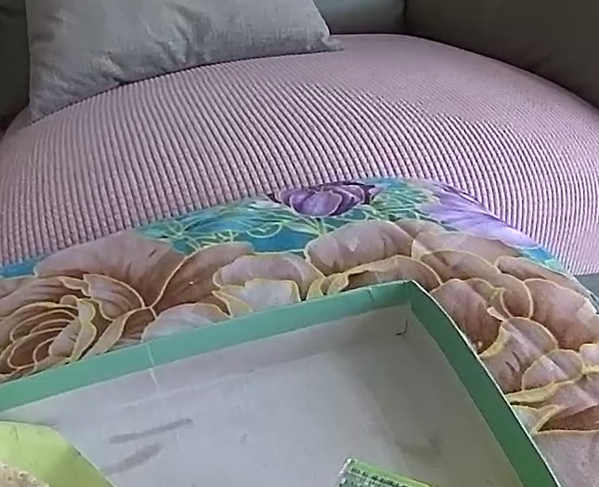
<question>Range to the spot at pixel (438, 276) in cm?</question>
<answer>30.5 cm</answer>
<question>Estimate depth: the spot at pixel (139, 214). Report lengths in cm.</question>
<answer>43.5 cm</answer>
<question>For the log: distance between the spot at pixel (149, 138) and the spot at pixel (571, 143) in cm?</question>
<answer>42.3 cm</answer>
